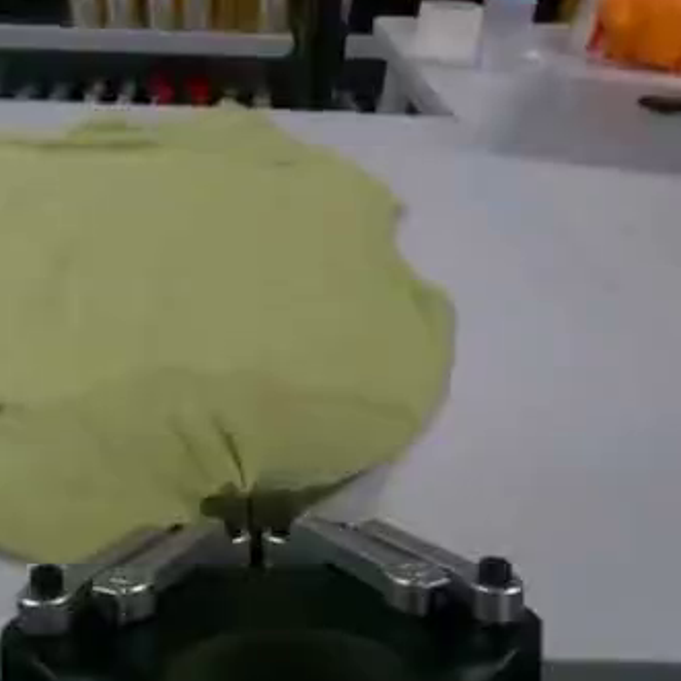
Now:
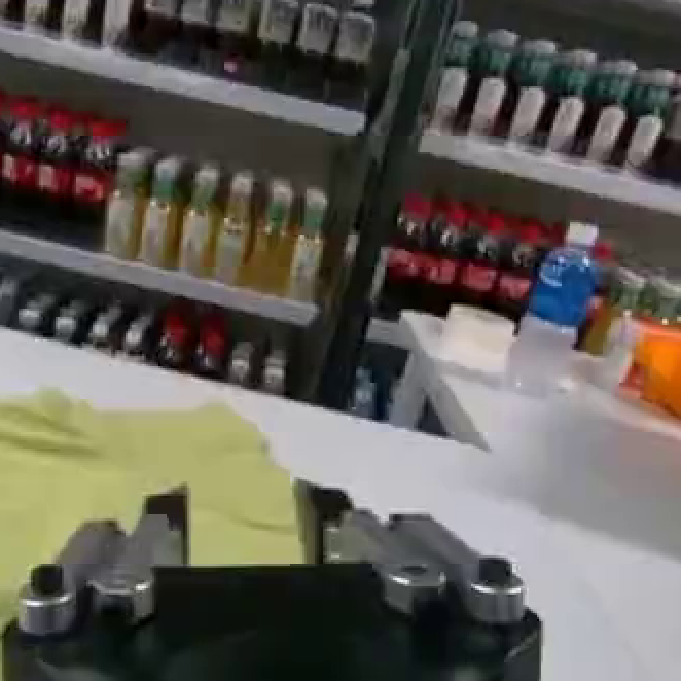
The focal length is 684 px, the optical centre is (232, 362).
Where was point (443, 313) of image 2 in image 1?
[414, 12]
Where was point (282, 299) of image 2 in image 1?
[257, 35]
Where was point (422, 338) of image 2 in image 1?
[398, 41]
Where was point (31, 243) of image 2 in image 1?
[3, 30]
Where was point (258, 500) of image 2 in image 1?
[283, 179]
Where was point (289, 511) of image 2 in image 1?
[308, 182]
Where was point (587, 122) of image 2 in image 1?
out of view
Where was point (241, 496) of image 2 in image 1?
[270, 179]
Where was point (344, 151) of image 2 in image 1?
out of view
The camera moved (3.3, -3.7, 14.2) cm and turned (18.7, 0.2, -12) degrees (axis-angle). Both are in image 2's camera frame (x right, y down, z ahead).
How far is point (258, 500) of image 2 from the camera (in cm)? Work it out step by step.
Match in image 1: (283, 179)
Lens distortion: small
Corrected for the turn = (283, 179) rotated by (-18.7, -0.2, 12) degrees = (292, 419)
Parallax in y = 419 - 500 = -81 px
Pixels from centre = 419 - 362 = 57 px
Depth = (focal length · move down - pixels from centre · move ahead) / parallax = (684 · (-3.7) - 57 · 14.2) / (-81) = (-2530.8 - 809.4) / (-81) = -3340.2 / (-81) = 41.2 cm
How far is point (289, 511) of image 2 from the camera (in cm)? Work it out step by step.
Match in image 1: (308, 182)
Lens distortion: small
Corrected for the turn = (308, 182) rotated by (-18.7, -0.2, 12) degrees = (315, 427)
Parallax in y = 427 - 511 = -84 px
Pixels from centre = 427 - 362 = 65 px
Depth = (focal length · move down - pixels from centre · move ahead) / parallax = (684 · (-3.7) - 65 · 14.2) / (-84) = (-2530.8 - 923) / (-84) = -3453.8 / (-84) = 41.1 cm
